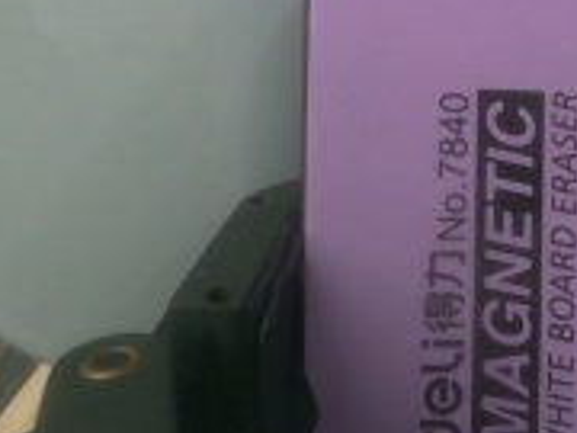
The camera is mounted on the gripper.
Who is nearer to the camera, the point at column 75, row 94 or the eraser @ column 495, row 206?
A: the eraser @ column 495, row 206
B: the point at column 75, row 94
A
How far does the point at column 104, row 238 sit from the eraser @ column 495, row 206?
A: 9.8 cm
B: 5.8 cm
B
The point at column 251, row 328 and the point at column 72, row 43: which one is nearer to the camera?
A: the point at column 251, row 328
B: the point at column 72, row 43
A
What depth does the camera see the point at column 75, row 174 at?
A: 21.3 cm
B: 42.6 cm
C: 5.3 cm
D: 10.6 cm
D
